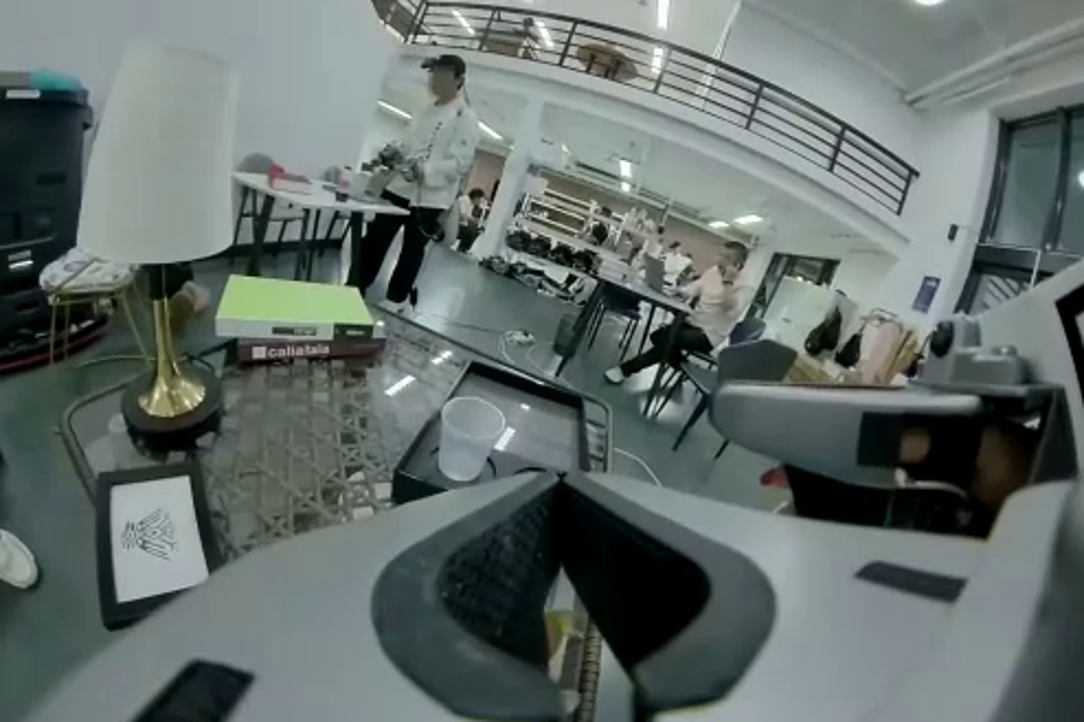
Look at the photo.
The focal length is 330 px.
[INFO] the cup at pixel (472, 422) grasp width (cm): 5
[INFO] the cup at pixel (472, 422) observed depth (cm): 36
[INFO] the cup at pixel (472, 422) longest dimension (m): 0.09
